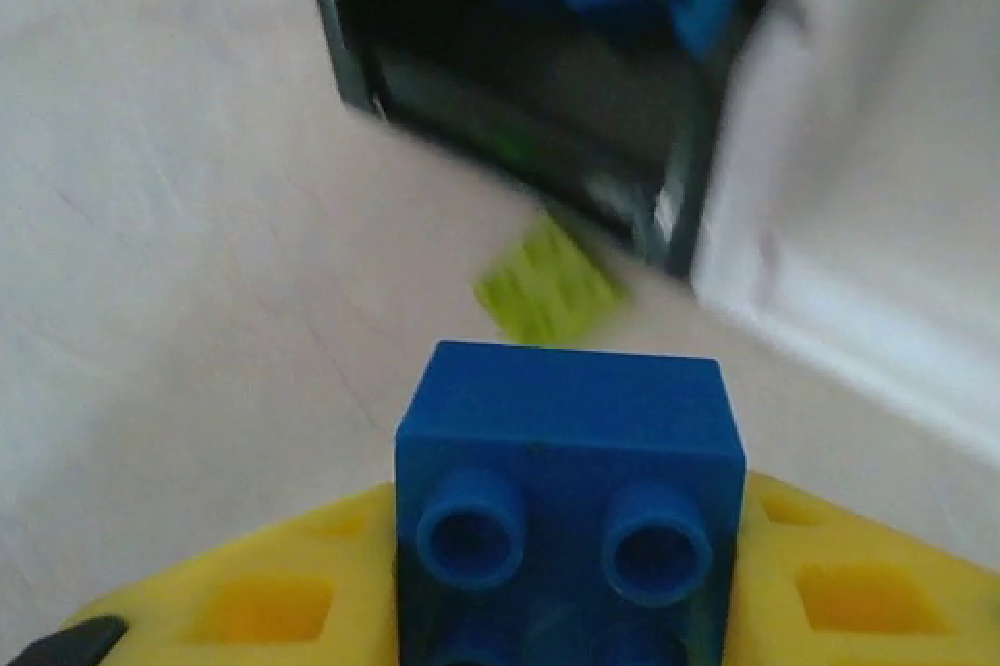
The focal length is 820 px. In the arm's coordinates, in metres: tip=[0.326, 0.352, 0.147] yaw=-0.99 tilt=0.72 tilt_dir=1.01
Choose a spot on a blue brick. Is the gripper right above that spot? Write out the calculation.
Blue brick: at (571, 480)
Going straight down, the gripper lands at: (559, 525)
Gap right in the image ≈ 0.007 m
Gap up in the image ≈ 0.007 m
Image right, in the arm's axes = (cos(yaw), sin(yaw)) = (cos(-0.99), sin(-0.99)) = (0.549, -0.836)
Image up, in the arm's axes = (-sin(yaw), cos(yaw)) = (0.836, 0.549)
Move = gap right * image right + gap up * image up = 0.007 * (0.549, -0.836) + 0.007 * (0.836, 0.549) = (0.010, -0.002) m
Target = tip + move = (0.326, 0.352) + (0.010, -0.002) = (0.336, 0.350) m
Distance to move = sqrt(0.010^2 + (-0.002)^2) = 0.010 m
Lined up (within 0.02 m)? 0.010 < 0.02, so yes
